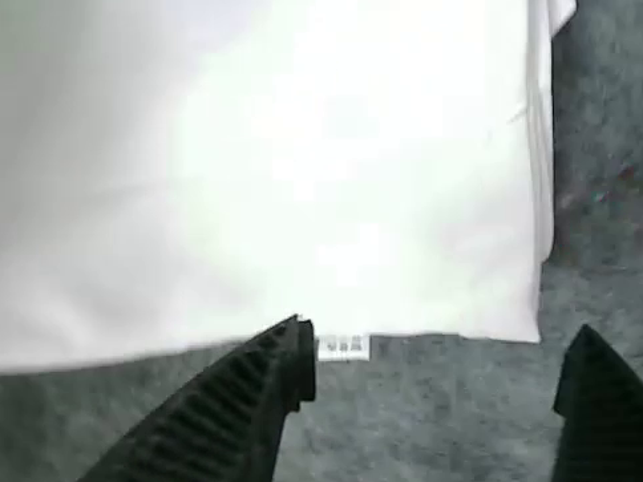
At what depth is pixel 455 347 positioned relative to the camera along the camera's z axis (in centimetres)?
18.1

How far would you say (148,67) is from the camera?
0.17 meters

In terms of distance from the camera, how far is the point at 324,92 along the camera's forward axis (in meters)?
0.17

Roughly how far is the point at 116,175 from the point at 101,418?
0.267ft

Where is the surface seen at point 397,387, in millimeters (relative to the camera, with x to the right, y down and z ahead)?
(24, 46, 186)

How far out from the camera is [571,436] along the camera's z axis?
0.09 metres

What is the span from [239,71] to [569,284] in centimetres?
11.2

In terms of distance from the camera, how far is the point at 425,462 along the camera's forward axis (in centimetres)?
19.1

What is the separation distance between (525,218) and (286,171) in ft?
0.23

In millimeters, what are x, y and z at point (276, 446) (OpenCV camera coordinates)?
(-8, 39, 113)

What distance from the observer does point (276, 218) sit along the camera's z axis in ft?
0.59

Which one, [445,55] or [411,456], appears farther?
[411,456]

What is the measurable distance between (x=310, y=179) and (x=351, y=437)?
0.275 feet

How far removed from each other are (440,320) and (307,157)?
0.205 ft

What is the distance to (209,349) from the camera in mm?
191

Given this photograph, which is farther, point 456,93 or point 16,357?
point 16,357

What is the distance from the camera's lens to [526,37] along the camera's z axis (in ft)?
0.53

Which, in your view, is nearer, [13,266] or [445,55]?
[445,55]

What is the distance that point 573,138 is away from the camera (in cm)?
16.5

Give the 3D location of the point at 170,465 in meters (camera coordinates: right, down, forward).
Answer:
(-0.022, 0.033, 0.090)

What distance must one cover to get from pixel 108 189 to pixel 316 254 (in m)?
0.07
